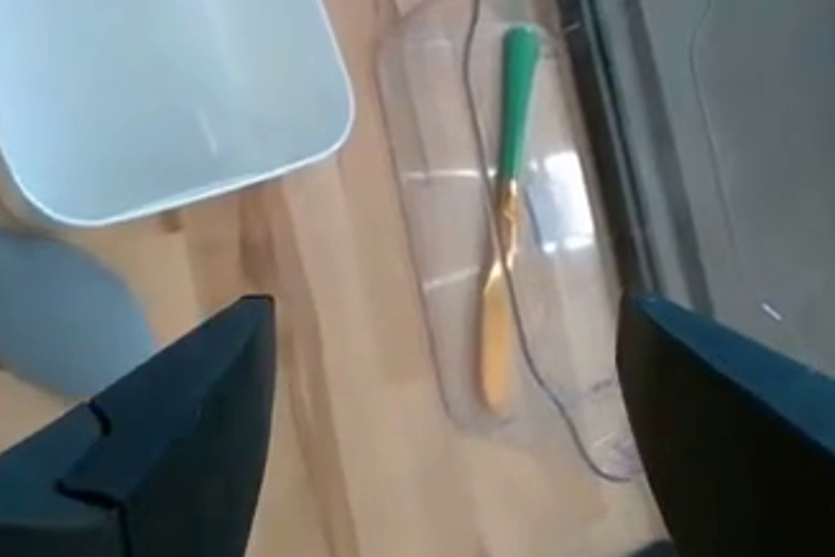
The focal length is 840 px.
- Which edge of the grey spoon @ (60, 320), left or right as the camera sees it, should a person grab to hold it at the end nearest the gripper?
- Right.
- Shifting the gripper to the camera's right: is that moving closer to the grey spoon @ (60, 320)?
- No.
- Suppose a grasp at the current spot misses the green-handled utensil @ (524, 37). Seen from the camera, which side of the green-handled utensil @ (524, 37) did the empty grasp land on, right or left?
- Left.
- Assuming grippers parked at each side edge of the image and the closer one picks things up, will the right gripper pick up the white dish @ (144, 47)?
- No.
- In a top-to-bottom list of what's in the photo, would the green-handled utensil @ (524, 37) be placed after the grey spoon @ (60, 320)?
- No.
